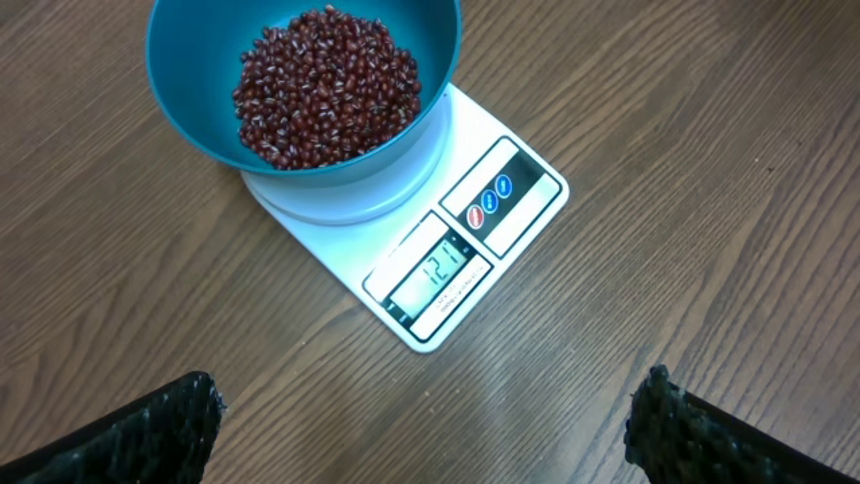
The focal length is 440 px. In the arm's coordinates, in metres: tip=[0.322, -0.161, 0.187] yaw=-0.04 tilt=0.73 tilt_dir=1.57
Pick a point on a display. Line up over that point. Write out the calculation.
Display: pixel (444, 262)
Where the gripper would land: (440, 376)
Gap right in the image ≈ 0.003 m
Gap up in the image ≈ 0.070 m
Image right, in the arm's axes = (cos(yaw), sin(yaw)) = (cos(-0.04), sin(-0.04)) = (0.999, -0.040)
Image up, in the arm's axes = (-sin(yaw), cos(yaw)) = (0.040, 0.999)
Move = gap right × image right + gap up × image up = 0.003 × (0.999, -0.040) + 0.070 × (0.040, 0.999) = (0.006, 0.070) m
Goal = tip + move = (0.322, -0.161) + (0.006, 0.070) = (0.328, -0.091) m
Length of the move = √(0.006² + 0.070²) = 0.070 m
Lined up already (within 0.02 m)? 0.070 ≥ 0.02, so no
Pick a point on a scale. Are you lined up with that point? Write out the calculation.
Scale: pixel (419, 233)
Where the gripper would land: (440, 376)
Gap right in the image ≈ -0.013 m
Gap up in the image ≈ 0.089 m
Image right, in the arm's axes = (cos(yaw), sin(yaw)) = (cos(-0.04), sin(-0.04)) = (0.999, -0.040)
Image up, in the arm's axes = (-sin(yaw), cos(yaw)) = (0.040, 0.999)
Move = gap right × image right + gap up × image up = -0.013 × (0.999, -0.040) + 0.089 × (0.040, 0.999) = (-0.009, 0.089) m
Goal = tip + move = (0.322, -0.161) + (-0.009, 0.089) = (0.313, -0.072) m
Length of the move = √((-0.009)² + 0.089²) = 0.089 m
Lined up (within 0.02 m)? 0.089 ≥ 0.02, so no
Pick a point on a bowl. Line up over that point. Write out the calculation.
Bowl: pixel (202, 31)
Where the gripper would land: (440, 376)
Gap right in the image ≈ -0.142 m
Gap up in the image ≈ 0.198 m
Image right, in the arm's axes = (cos(yaw), sin(yaw)) = (cos(-0.04), sin(-0.04)) = (0.999, -0.040)
Image up, in the arm's axes = (-sin(yaw), cos(yaw)) = (0.040, 0.999)
Move = gap right × image right + gap up × image up = -0.142 × (0.999, -0.040) + 0.198 × (0.040, 0.999) = (-0.134, 0.203) m
Goal = tip + move = (0.322, -0.161) + (-0.134, 0.203) = (0.188, 0.042) m
Length of the move = √((-0.134)² + 0.203²) = 0.243 m
Lined up already (within 0.02 m)? 0.243 ≥ 0.02, so no
